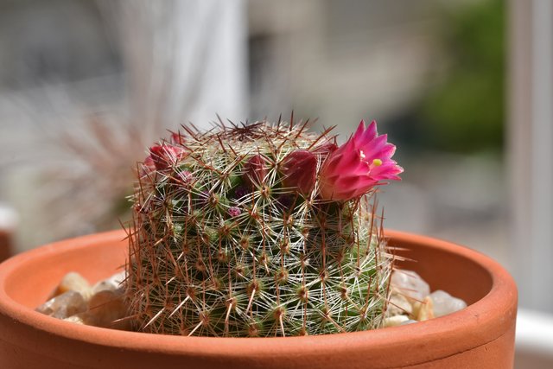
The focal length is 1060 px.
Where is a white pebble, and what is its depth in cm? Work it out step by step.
Pixel: (64, 305)
Opposite edges: (36, 310), (85, 302)
Size in the image = √((85 - 36)² + (310 - 302)²) = 50 px
Real size ≈ 1.3 cm
Depth = focal length · real size / size in the image = 1060 · 1.3 / 50 = 27.6 cm
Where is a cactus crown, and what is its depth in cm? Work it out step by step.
Pixel: (251, 238)
Opposite edges: (134, 207), (388, 275)
Size in the image = √((388 - 134)² + (275 - 207)²) = 263 px
Real size ≈ 5.9 cm
Depth = focal length · real size / size in the image = 1060 · 5.9 / 263 = 23.8 cm
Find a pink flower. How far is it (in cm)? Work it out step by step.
Pixel: (359, 165)
Opposite edges: (320, 195), (388, 143)
Size in the image = √((388 - 320)² + (195 - 143)²) = 86 px
Real size ≈ 1.9 cm
Depth = focal length · real size / size in the image = 1060 · 1.9 / 86 = 23.4 cm
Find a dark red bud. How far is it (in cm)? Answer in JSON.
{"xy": [300, 170], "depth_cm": 23.7}
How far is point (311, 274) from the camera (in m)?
0.24
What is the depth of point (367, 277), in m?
0.25
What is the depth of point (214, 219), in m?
0.24
